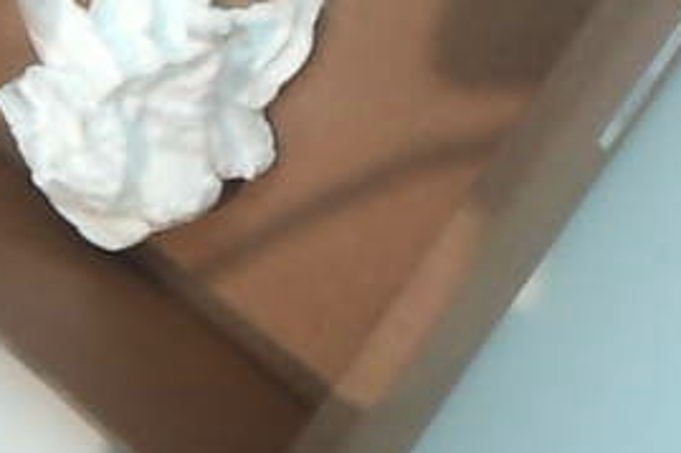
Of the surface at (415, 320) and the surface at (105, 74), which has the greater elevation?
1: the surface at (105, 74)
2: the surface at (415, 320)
2: the surface at (415, 320)
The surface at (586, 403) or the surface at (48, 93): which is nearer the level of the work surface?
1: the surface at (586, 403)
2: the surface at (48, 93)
1: the surface at (586, 403)
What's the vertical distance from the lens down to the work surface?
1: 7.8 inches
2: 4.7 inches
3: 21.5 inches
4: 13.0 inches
1: 7.8 inches
